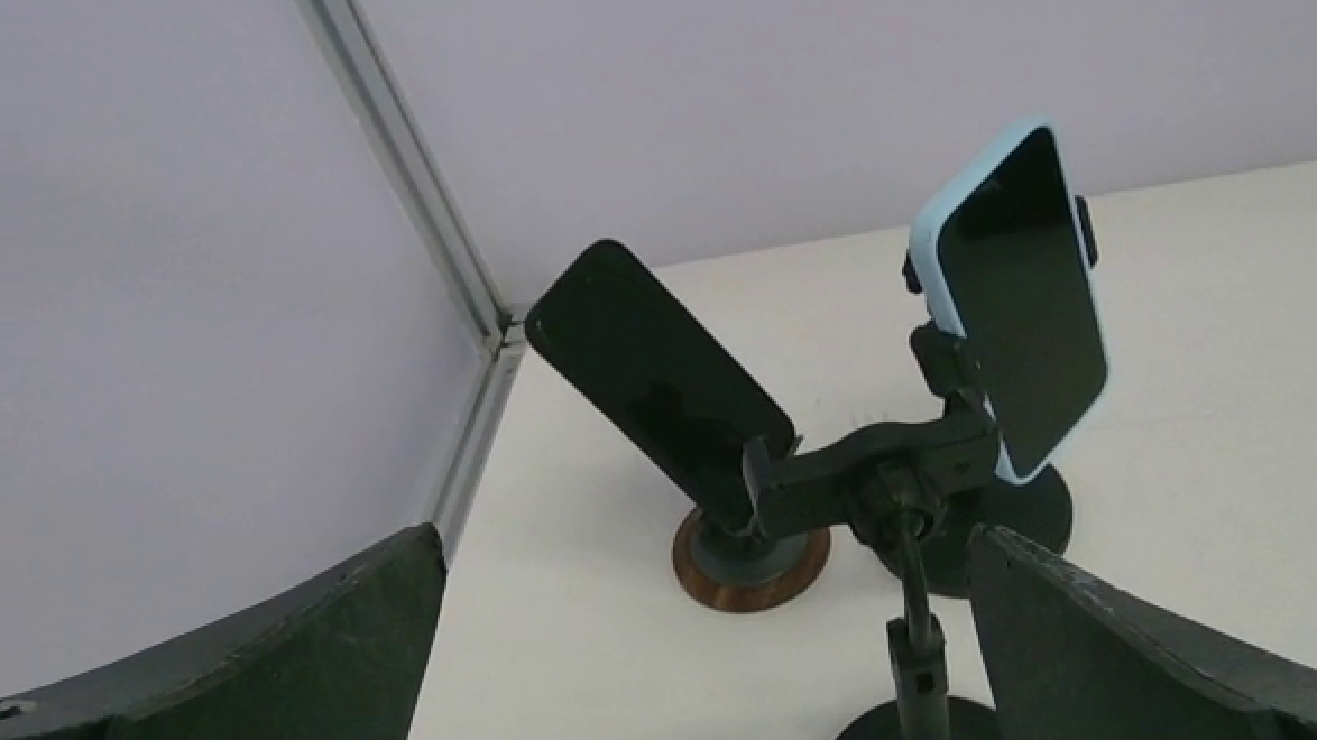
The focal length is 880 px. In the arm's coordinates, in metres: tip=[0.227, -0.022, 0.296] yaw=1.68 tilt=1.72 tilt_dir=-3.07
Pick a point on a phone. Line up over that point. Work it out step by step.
Phone: at (995, 243)
Where the gripper would land: below the picture
Offset right in the picture ~ 0.088 m
Offset up in the picture ~ 0.186 m
Picture right, in the arm's axes = (cos(yaw), sin(yaw)) = (cos(1.68), sin(1.68)) = (-0.109, 0.994)
Picture up, in the arm's axes = (-sin(yaw), cos(yaw)) = (-0.994, -0.109)
Move = offset right * picture right + offset up * picture up = 0.088 * (-0.109, 0.994) + 0.186 * (-0.994, -0.109) = (-0.194, 0.067) m
Goal = tip + move = (0.227, -0.022) + (-0.194, 0.067) = (0.033, 0.045) m
Distance to move = sqrt((-0.194)**2 + 0.067**2) = 0.205 m
Lined up before the move (within 0.02 m)? 0.205 >= 0.02, so no
